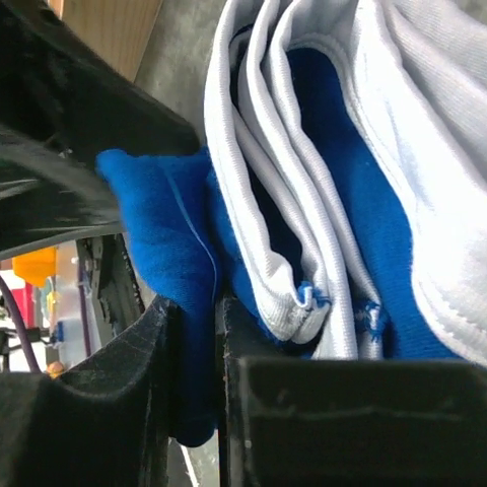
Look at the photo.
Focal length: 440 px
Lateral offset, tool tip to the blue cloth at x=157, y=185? Left by 1.4 cm
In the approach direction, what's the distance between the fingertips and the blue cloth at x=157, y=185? 1.5 cm
